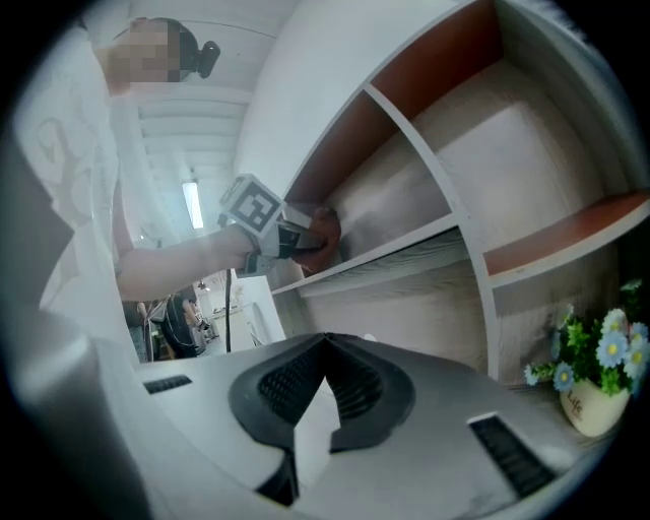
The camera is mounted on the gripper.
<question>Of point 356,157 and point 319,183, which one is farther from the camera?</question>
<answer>point 319,183</answer>
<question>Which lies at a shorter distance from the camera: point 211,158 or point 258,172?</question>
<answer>point 258,172</answer>
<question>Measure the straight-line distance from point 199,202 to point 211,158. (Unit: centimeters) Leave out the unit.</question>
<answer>61.7</answer>
